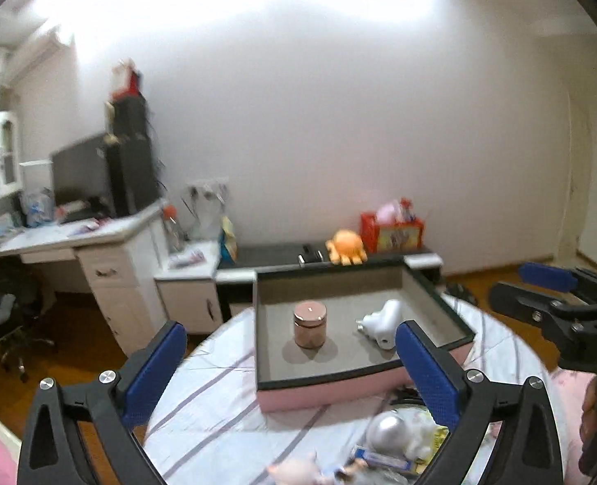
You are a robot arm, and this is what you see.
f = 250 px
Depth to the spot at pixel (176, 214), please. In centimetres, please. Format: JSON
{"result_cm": 125}
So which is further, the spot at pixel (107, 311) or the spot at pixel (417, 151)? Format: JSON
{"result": "spot at pixel (417, 151)"}
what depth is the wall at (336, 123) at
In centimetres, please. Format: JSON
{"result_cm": 126}
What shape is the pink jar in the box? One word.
Cylindrical
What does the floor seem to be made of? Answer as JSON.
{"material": "wood"}
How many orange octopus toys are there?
There is one orange octopus toy.
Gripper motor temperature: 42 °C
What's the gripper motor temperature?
42 °C
